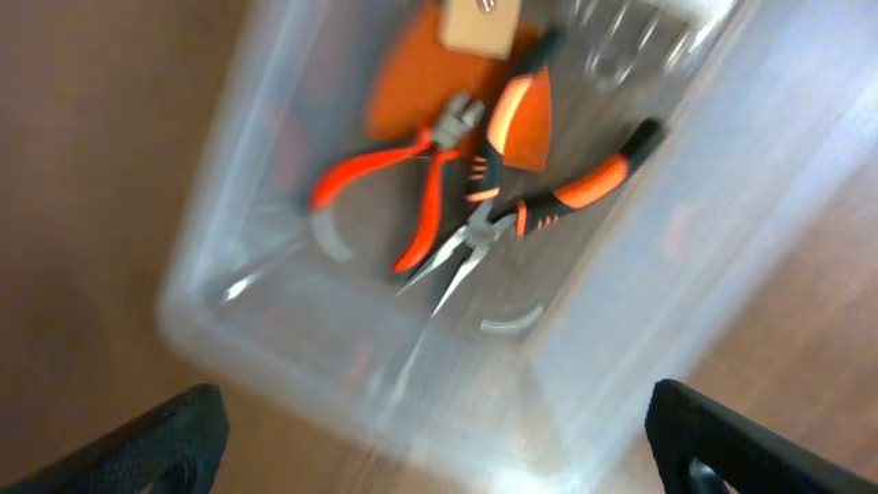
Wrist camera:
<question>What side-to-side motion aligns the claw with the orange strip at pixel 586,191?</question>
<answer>Estimate: 7.4 cm right.</answer>
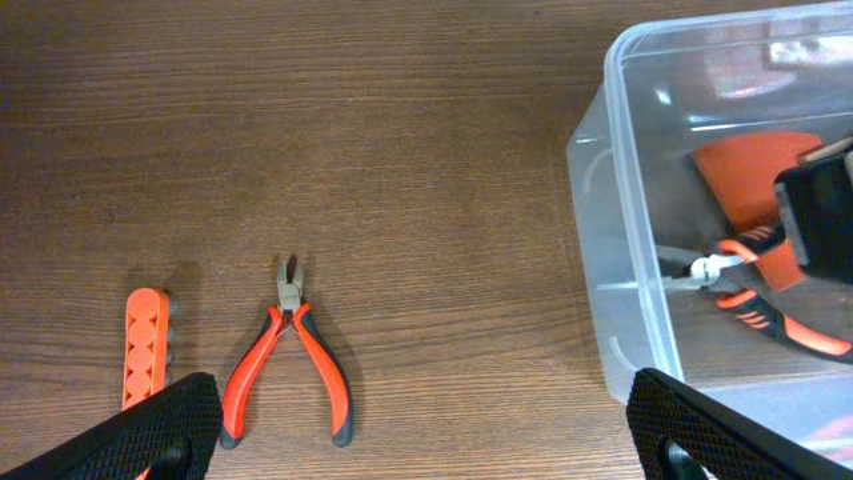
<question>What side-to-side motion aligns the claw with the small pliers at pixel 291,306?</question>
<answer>Estimate: 8.1 cm left.</answer>
